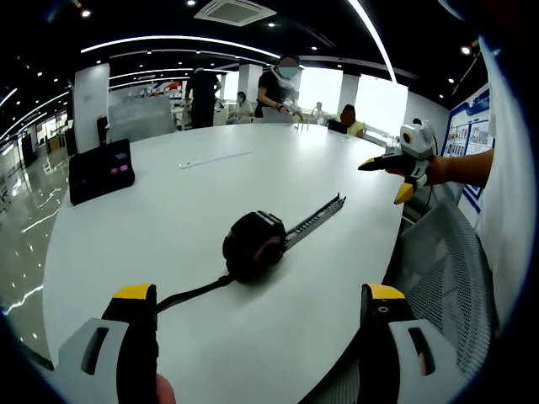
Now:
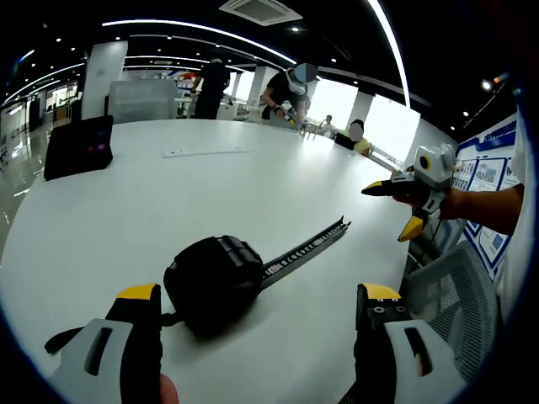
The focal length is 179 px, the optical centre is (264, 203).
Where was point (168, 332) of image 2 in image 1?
[224, 290]
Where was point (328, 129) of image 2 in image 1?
[320, 115]
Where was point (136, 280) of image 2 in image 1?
[191, 262]
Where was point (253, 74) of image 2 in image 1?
[238, 73]
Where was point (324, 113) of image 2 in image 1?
[314, 100]
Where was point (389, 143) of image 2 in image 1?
[382, 120]
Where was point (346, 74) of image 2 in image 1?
[329, 59]
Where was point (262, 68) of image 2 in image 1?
[245, 66]
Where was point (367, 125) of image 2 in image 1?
[357, 107]
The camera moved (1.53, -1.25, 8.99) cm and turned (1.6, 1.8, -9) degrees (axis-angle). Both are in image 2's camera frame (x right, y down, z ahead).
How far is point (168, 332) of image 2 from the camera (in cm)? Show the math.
In image 1: (224, 290)
Lens distortion: too large to triangulate
Estimated depth ≈ 12.1 cm
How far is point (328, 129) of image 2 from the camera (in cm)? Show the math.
In image 1: (320, 115)
Lens distortion: too large to triangulate
Estimated depth ≈ 458.5 cm
